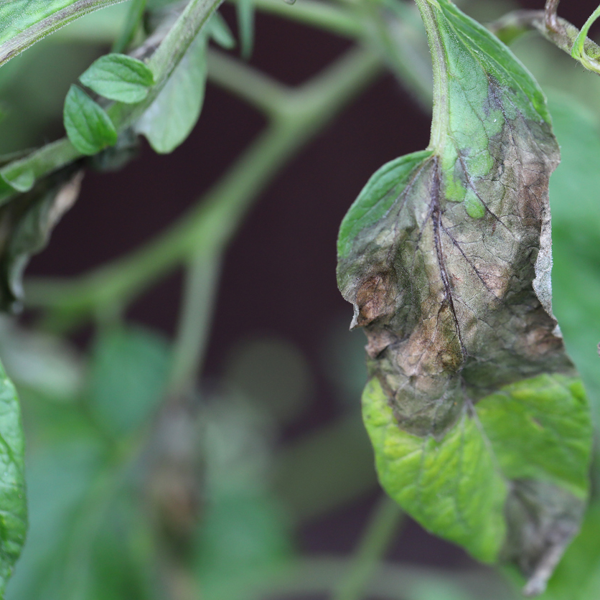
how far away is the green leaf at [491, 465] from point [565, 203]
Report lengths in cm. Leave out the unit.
7.4
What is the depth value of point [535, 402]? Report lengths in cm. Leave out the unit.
20.4
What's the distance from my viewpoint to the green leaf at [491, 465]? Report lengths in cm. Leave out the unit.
21.4
